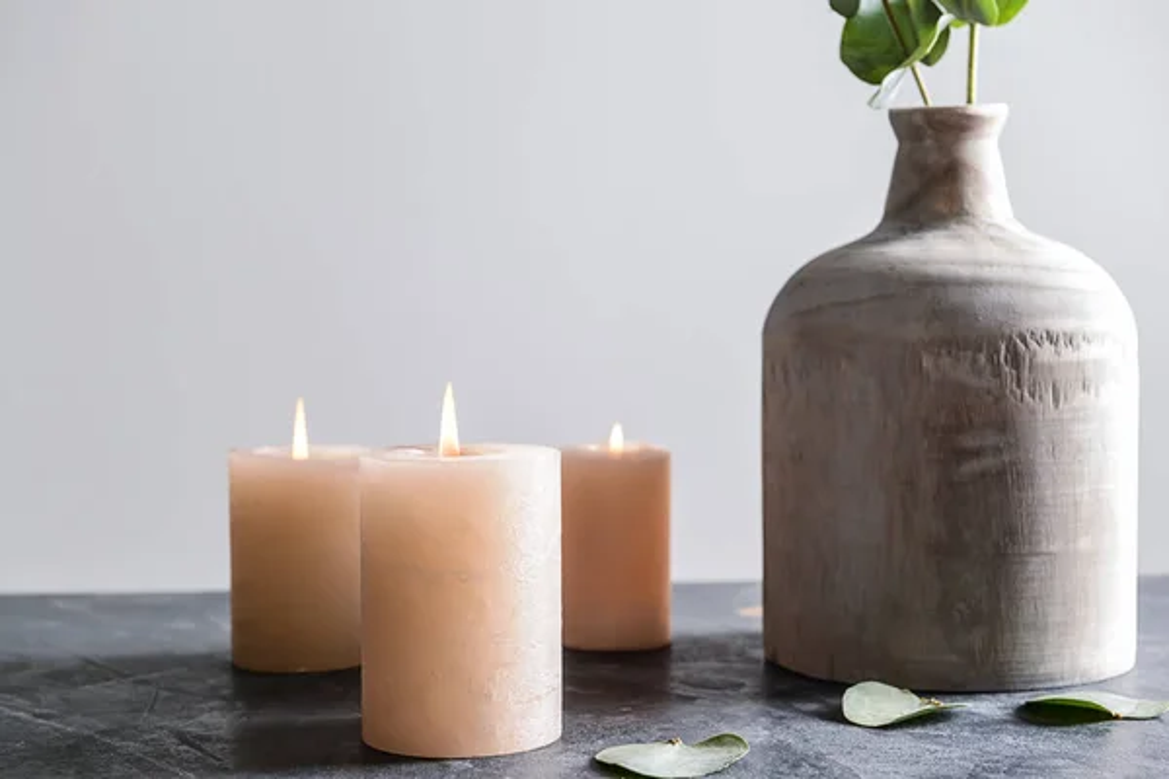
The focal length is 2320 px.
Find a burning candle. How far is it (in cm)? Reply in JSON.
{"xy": [462, 596], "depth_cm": 81.4}
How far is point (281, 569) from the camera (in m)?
0.956
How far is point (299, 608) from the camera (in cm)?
95.4
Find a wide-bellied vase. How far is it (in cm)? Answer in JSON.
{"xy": [951, 439], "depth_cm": 89.8}
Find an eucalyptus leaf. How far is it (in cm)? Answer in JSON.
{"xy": [887, 705], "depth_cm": 86.6}
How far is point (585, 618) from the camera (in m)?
0.995
